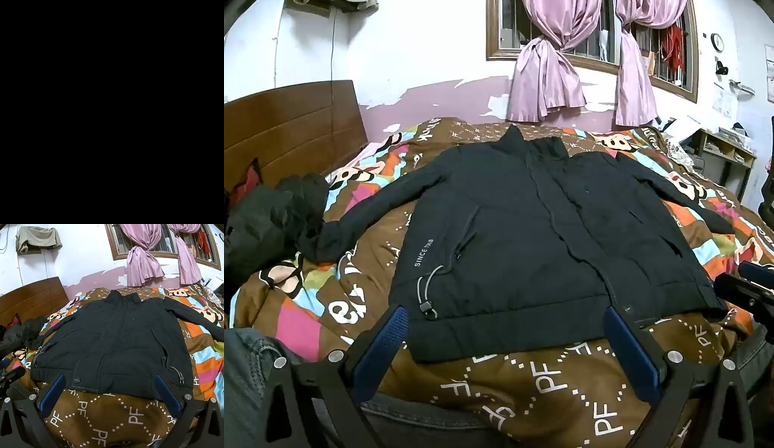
| pixel (365, 125) minus pixel (357, 175) depth | 60.4 cm |
| estimated 3D distance, the black jacket seen at (540, 220) to the patterned quilt seen at (540, 393) | 26.1 cm |
| nearest pick (the black jacket seen at (540, 220), the patterned quilt seen at (540, 393)) | The patterned quilt |
| depth of pixel (455, 393) | 15.6 cm |
| camera range to pixel (428, 123) | 114.3 cm |
| depth of pixel (396, 295) | 20.7 cm |
| pixel (430, 69) distance to camera | 117.0 cm |
| pixel (483, 125) camera distance | 125.6 cm |
